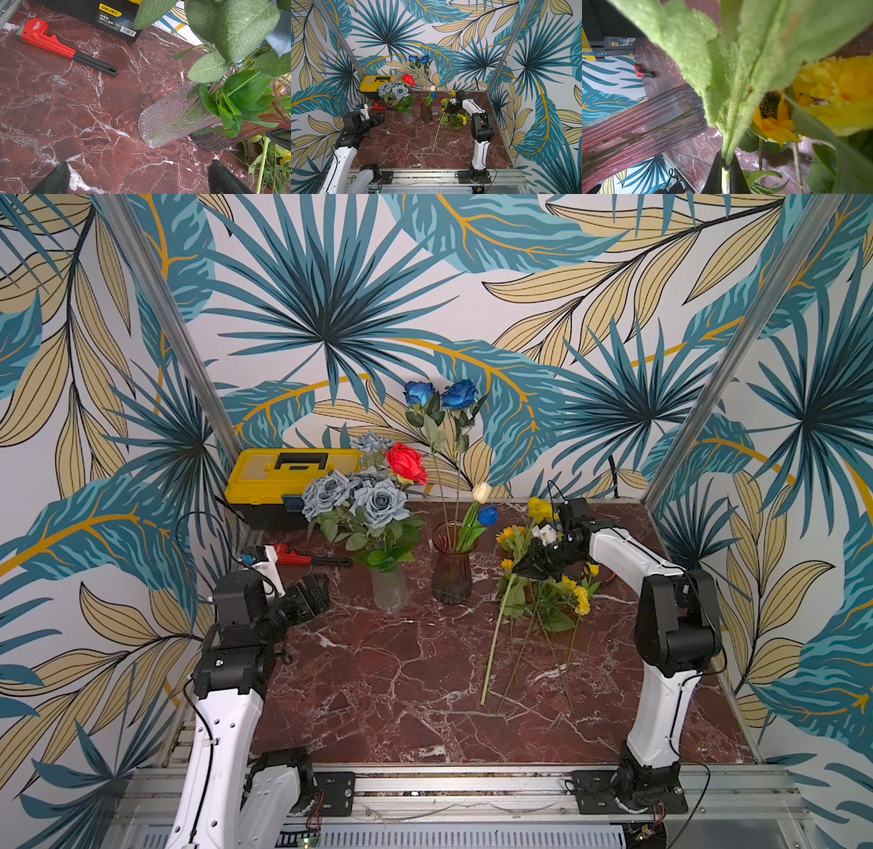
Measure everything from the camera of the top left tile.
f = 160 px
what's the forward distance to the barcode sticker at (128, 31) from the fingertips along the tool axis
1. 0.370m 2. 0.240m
1
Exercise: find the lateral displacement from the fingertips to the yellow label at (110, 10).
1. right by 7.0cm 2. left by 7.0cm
2
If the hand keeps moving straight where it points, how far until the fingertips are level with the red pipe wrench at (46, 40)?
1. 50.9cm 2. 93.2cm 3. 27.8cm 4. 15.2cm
3
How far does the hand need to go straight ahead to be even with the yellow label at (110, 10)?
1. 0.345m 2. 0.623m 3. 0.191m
1
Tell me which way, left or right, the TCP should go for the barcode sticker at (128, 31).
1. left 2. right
1
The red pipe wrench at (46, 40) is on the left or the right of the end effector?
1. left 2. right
1
